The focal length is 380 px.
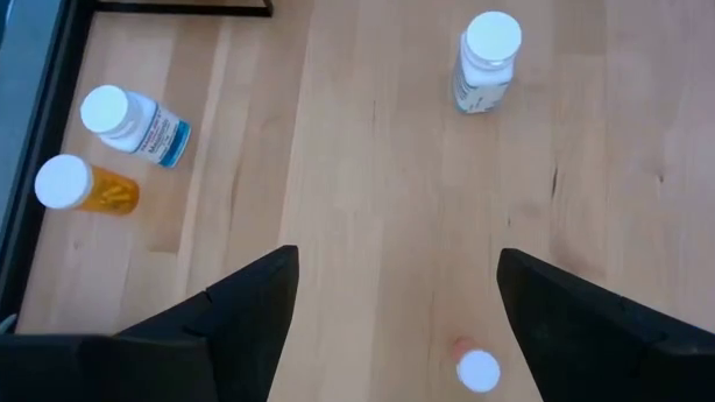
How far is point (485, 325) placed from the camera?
0.31 metres

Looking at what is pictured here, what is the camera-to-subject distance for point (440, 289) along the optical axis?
320 mm

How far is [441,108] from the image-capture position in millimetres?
348

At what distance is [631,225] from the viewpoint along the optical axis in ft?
1.02

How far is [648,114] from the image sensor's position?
0.33 meters

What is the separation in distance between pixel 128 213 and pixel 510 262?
1.226ft

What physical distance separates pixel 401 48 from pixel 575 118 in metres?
0.17

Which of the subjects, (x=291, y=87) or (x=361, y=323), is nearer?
(x=361, y=323)

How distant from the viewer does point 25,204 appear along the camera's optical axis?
36.3cm

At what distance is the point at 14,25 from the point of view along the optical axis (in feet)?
1.30

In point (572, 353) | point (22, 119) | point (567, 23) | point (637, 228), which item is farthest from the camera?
point (22, 119)

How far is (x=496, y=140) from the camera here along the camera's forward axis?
337 millimetres

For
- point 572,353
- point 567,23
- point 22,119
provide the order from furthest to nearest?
point 22,119 > point 567,23 > point 572,353

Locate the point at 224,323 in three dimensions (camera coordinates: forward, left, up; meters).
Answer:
(0.064, 0.023, -0.021)

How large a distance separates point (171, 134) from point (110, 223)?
11.0 cm

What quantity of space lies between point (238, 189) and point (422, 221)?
174 millimetres

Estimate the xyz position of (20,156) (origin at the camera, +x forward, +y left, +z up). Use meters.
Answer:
(0.370, 0.328, 0.043)

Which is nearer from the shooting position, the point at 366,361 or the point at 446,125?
the point at 366,361

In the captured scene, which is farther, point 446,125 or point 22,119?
point 22,119

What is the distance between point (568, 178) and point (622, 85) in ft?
0.33

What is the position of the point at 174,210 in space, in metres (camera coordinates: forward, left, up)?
(0.361, 0.175, -0.009)

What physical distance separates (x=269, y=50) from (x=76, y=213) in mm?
249

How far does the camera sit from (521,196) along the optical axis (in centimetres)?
32.6
